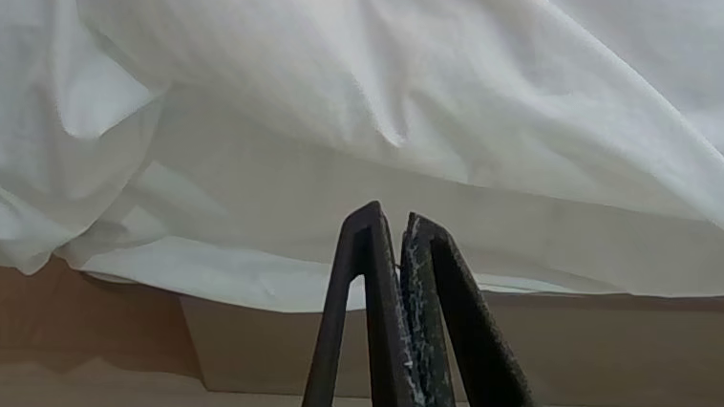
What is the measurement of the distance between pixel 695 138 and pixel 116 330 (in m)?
0.833

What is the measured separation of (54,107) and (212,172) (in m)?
0.145

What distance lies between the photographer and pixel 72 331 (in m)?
0.933

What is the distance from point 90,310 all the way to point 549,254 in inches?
29.54

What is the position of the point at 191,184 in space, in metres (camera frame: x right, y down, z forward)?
(-0.153, -0.015, 0.552)

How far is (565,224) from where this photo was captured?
493mm

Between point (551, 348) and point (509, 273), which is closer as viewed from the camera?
point (509, 273)

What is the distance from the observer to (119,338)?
0.922 metres

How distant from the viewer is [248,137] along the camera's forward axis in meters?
0.513

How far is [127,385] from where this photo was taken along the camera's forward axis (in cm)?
85.8

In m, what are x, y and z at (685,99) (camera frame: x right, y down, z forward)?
(0.222, -0.070, 0.431)

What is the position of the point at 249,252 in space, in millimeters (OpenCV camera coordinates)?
(-110, 49, 598)

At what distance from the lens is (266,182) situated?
539 mm

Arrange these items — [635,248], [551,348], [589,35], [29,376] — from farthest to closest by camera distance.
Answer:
[29,376]
[551,348]
[635,248]
[589,35]

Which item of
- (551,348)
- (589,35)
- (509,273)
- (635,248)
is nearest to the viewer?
(589,35)

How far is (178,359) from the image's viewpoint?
2.922 feet

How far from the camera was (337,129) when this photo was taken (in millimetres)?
429

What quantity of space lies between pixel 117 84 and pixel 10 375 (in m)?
0.644

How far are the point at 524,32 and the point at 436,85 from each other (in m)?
0.066

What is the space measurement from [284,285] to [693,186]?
345 millimetres

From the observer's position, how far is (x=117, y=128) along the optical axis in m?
0.455

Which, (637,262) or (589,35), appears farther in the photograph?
(637,262)

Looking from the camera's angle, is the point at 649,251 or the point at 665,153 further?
the point at 649,251
